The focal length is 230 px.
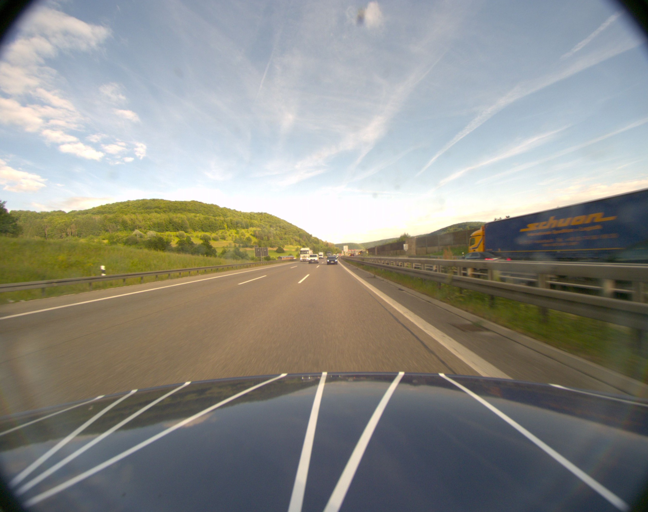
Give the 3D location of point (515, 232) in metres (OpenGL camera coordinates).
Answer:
(14.81, 2.00, -17.70)

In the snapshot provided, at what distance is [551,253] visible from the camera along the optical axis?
1483 centimetres

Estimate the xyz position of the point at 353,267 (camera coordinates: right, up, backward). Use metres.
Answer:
(3.61, -1.11, -29.09)

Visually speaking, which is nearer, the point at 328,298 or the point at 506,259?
the point at 328,298

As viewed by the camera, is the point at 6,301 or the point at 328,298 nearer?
the point at 328,298

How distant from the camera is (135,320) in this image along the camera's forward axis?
6.35m

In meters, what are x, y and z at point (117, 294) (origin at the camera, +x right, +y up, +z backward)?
(-10.22, -1.76, -11.22)

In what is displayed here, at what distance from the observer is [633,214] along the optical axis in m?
10.8

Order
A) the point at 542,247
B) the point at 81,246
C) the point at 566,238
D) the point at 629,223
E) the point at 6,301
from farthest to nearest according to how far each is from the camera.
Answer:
the point at 81,246 > the point at 542,247 > the point at 566,238 > the point at 629,223 > the point at 6,301

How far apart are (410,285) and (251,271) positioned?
19.7 metres

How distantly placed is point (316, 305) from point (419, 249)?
62654mm

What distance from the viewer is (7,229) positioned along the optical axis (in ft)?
120

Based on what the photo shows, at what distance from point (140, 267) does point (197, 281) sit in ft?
23.0

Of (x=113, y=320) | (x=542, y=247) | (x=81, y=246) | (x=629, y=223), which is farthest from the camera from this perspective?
(x=81, y=246)

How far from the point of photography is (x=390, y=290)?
1026 cm

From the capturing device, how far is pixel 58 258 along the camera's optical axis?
1593 cm

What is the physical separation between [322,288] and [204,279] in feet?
36.3

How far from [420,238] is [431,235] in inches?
197

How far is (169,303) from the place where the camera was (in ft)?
28.1

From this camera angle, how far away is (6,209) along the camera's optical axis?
3609 centimetres

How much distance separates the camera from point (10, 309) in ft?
26.9

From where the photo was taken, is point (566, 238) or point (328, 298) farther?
point (566, 238)

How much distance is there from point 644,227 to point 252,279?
70.5 feet
